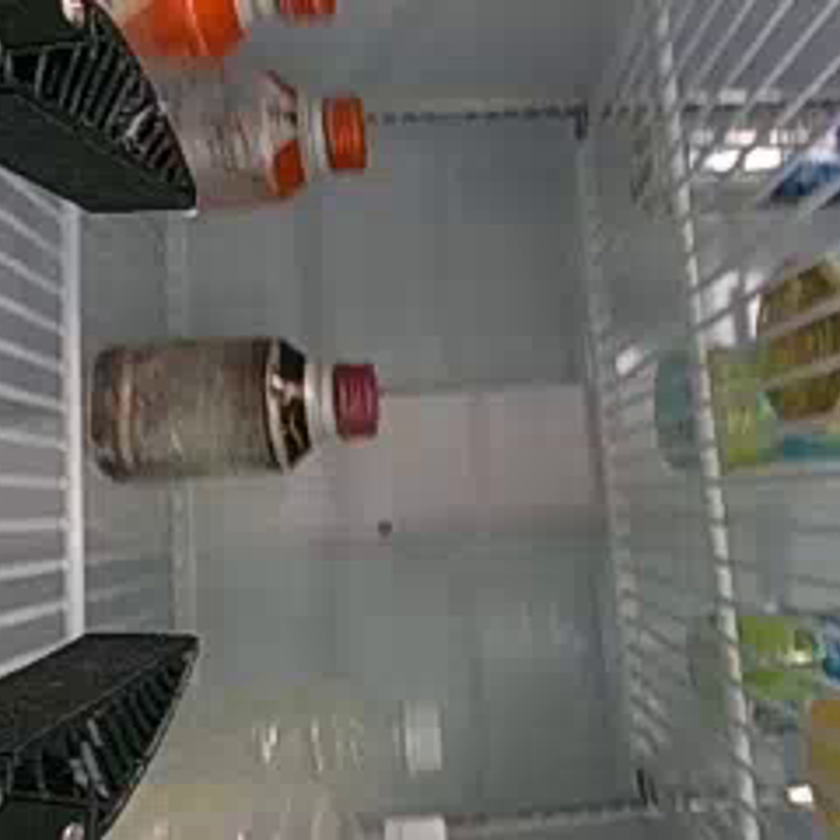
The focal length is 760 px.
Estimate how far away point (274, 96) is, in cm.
36.1
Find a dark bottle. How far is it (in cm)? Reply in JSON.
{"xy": [204, 404], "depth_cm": 33.6}
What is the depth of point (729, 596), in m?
0.329
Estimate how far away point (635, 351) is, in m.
0.473
